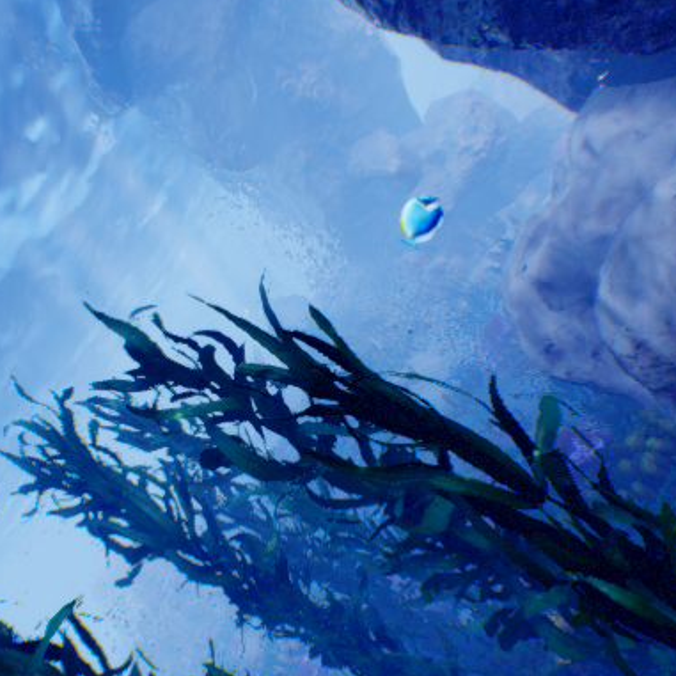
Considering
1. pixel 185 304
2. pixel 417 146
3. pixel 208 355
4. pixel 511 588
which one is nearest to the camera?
pixel 208 355

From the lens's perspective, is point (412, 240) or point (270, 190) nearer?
point (412, 240)

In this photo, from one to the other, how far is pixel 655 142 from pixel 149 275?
117ft

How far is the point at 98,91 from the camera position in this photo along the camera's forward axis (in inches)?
576

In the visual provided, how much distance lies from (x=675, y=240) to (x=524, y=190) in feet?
51.4

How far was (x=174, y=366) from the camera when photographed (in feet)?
11.1

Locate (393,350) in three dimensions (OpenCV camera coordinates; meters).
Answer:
(1.65, 0.48, 18.63)

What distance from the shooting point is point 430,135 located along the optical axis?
2010 centimetres

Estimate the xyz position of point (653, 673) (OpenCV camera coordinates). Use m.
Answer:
(2.96, 3.21, 5.54)

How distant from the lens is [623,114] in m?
7.27

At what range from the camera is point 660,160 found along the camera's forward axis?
6646 mm

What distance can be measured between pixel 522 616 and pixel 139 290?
36979 mm

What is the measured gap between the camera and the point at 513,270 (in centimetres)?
807

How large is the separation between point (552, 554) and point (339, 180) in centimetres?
1984

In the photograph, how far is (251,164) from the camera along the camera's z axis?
19.7 meters

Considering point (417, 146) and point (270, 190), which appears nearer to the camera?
point (417, 146)

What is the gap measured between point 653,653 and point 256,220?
194 feet

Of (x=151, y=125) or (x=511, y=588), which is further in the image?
(x=151, y=125)

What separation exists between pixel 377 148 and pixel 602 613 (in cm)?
1917

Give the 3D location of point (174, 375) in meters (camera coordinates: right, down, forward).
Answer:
(-1.03, 0.24, 3.43)

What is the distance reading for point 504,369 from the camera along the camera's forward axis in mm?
13177

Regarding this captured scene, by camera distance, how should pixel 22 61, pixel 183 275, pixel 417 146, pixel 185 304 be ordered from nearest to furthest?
pixel 22 61, pixel 417 146, pixel 183 275, pixel 185 304

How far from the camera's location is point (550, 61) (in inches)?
314
